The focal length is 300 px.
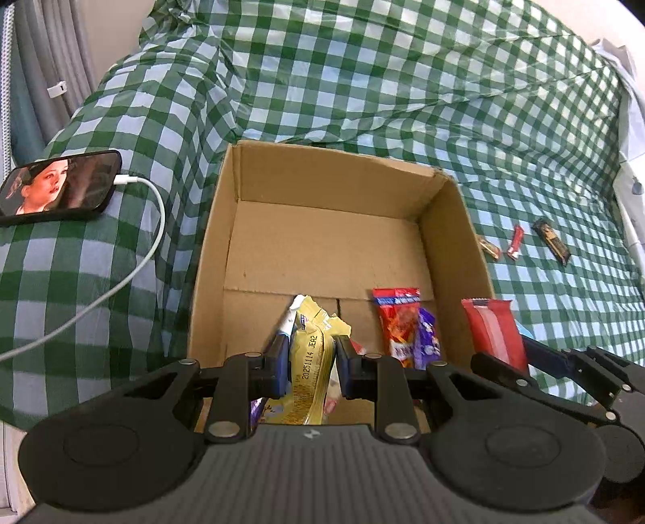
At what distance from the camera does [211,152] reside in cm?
44.8

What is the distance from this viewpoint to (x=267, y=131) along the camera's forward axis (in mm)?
507

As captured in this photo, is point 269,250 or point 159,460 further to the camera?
point 269,250

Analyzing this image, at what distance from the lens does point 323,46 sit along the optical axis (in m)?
0.45

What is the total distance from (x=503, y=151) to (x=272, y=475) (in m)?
0.79

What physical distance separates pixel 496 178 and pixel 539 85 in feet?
0.96

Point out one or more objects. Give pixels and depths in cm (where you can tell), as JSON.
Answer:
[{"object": "white cable", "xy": [142, 264]}, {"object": "purple packet", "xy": [427, 339], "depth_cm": 30.2}, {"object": "phone", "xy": [61, 186]}, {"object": "open cardboard box", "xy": [323, 226], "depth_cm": 39.1}, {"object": "yellow snack packet", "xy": [313, 351], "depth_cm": 14.1}, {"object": "red packet", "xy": [397, 323], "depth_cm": 33.3}]

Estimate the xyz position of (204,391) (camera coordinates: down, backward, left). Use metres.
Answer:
(0.040, -0.089, 0.036)

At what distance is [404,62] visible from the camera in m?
0.47

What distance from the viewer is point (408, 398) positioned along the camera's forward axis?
7.3 centimetres

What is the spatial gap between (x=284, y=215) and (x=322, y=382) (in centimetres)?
28.1

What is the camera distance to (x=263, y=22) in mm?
407

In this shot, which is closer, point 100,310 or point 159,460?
point 159,460

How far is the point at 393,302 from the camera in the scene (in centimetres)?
34.5

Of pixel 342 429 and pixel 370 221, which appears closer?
pixel 342 429

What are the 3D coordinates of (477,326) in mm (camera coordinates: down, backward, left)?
(39, -183, -113)

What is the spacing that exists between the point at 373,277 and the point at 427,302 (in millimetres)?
78

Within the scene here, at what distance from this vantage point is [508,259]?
1.513 feet
